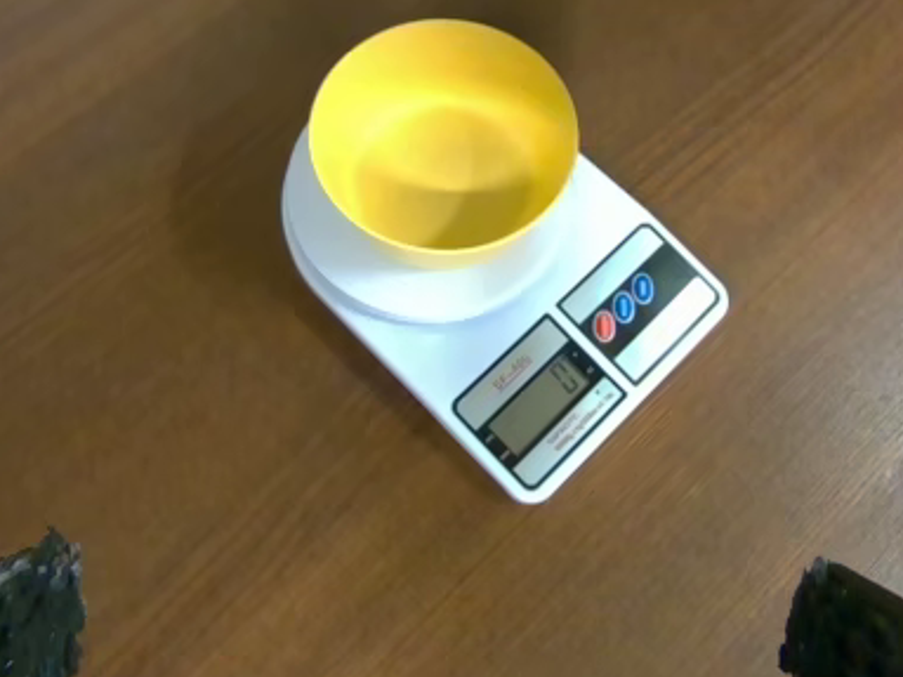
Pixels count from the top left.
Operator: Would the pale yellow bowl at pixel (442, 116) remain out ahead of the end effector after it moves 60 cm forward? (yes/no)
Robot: no
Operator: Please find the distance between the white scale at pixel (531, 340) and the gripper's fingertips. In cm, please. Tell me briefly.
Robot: approx 28 cm
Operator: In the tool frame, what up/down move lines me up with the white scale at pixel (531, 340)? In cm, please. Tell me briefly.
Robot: Move 10 cm down.
